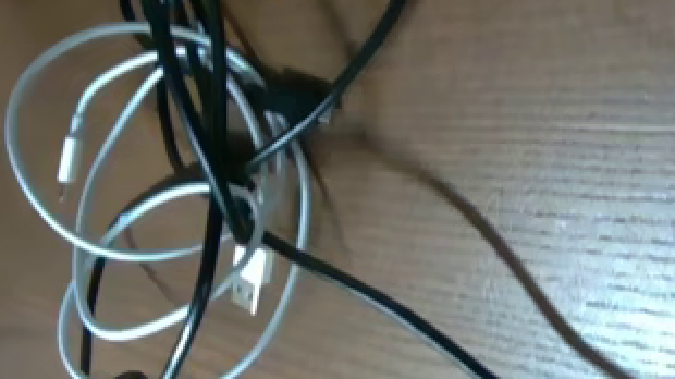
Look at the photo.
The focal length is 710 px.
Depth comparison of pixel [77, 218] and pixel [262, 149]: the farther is pixel [77, 218].
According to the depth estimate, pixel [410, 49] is 213 mm from the camera.
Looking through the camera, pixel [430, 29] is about 207 mm away.
